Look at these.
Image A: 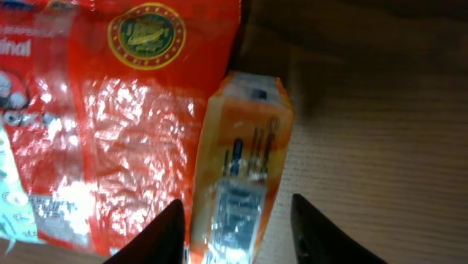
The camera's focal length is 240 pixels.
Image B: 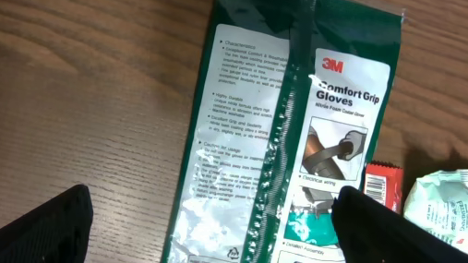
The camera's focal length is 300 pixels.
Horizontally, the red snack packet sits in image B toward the right.
